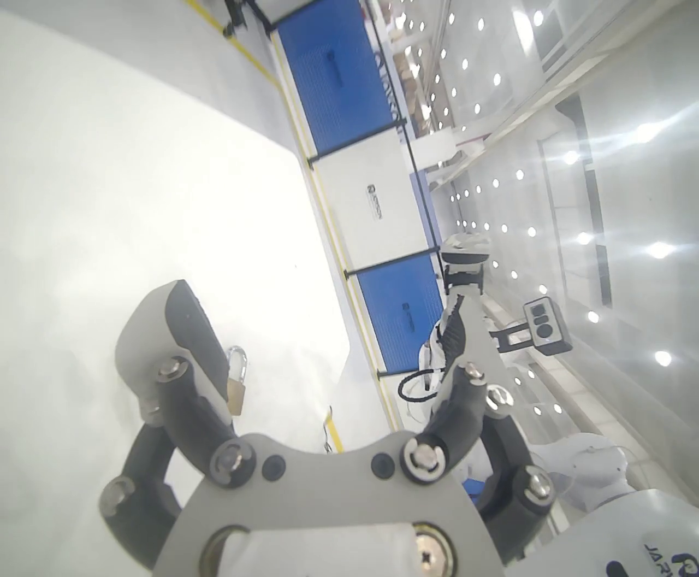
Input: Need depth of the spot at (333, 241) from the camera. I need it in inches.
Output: 129.3 inches
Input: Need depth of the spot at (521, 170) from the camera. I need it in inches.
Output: 184.7 inches
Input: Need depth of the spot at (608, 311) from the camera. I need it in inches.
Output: 141.2 inches
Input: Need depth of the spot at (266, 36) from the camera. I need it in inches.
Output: 105.8 inches
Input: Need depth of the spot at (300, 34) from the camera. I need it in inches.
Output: 102.6 inches
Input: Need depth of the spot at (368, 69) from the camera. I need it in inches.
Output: 102.9 inches
